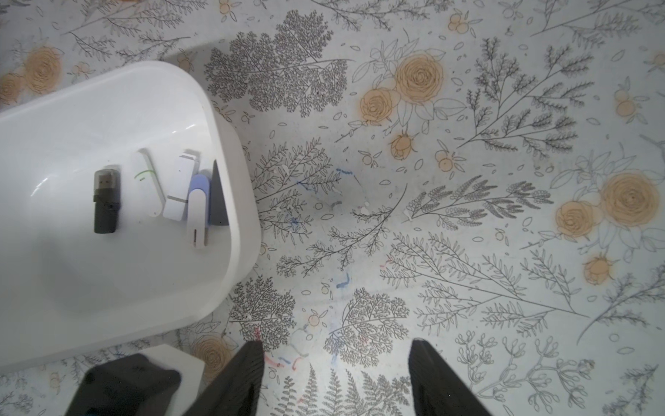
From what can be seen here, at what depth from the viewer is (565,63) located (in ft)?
0.644

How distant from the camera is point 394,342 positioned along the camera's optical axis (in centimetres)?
20.2

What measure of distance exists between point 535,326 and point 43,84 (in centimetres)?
49.5

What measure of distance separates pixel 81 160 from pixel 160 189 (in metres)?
0.084

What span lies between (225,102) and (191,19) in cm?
8.4

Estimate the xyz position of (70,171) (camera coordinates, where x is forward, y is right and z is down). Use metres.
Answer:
(0.243, -0.251, -0.033)

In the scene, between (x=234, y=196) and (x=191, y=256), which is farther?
(x=191, y=256)

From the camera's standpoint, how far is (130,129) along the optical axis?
0.219m

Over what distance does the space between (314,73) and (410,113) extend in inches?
3.52

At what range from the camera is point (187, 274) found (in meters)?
0.223

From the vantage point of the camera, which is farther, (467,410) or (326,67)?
(326,67)

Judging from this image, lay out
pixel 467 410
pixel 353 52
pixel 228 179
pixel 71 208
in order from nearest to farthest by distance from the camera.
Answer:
1. pixel 467 410
2. pixel 228 179
3. pixel 353 52
4. pixel 71 208

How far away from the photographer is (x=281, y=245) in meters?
0.217

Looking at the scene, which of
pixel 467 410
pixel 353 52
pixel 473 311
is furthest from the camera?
pixel 353 52

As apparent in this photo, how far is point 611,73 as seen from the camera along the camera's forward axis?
0.628 ft

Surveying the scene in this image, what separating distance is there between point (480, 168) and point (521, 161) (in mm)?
31

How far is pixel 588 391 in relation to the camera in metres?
0.183

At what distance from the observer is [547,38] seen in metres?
0.199

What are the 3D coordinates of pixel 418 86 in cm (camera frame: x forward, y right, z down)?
(20.9, 7.3, -9.4)

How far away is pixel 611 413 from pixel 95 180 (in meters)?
0.459

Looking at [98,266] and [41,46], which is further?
[41,46]

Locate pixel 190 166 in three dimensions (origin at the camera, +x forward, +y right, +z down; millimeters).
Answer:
(219, -124, -34)

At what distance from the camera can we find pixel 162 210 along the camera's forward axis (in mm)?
227
